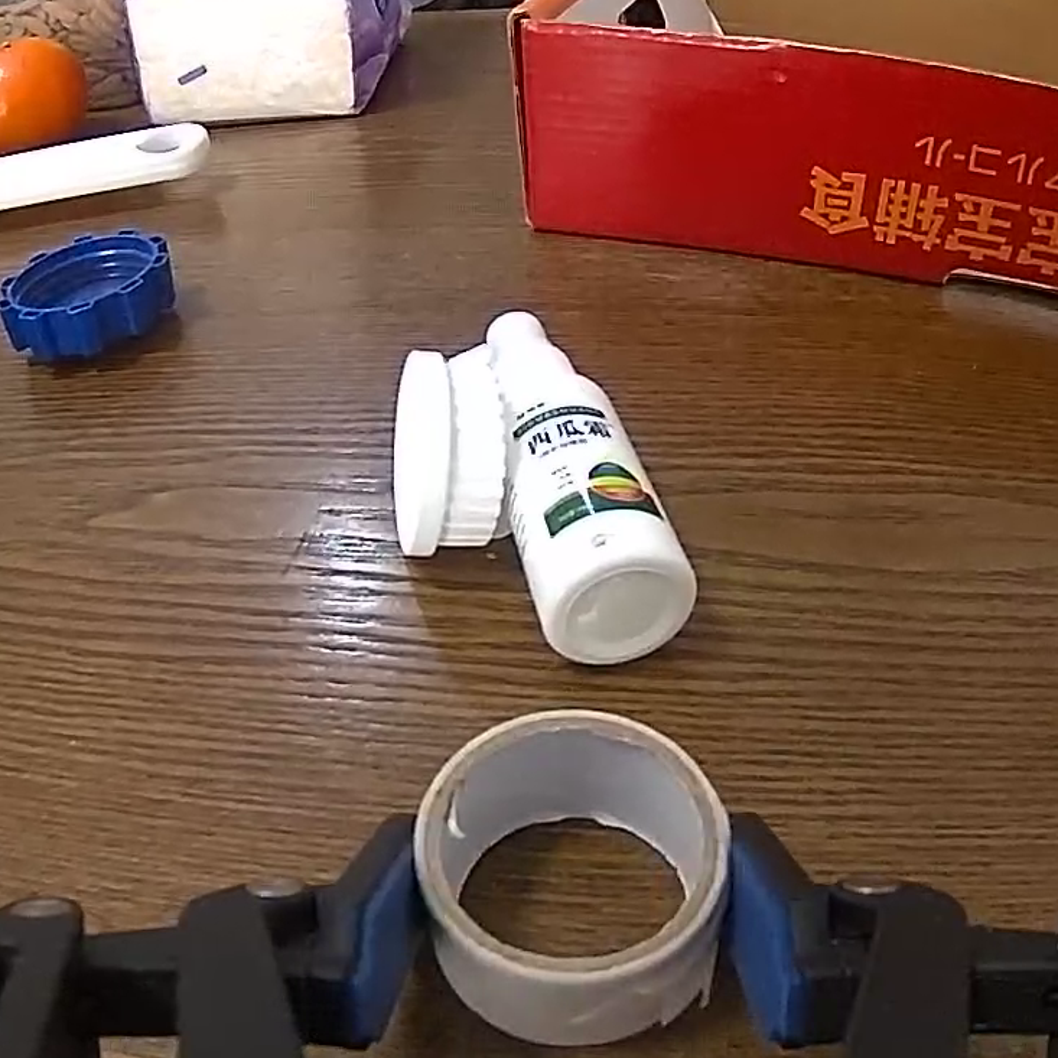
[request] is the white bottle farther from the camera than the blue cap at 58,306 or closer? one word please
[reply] Closer
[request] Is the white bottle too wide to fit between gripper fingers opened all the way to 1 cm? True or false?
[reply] True
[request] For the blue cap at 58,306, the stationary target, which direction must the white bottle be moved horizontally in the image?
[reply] Left
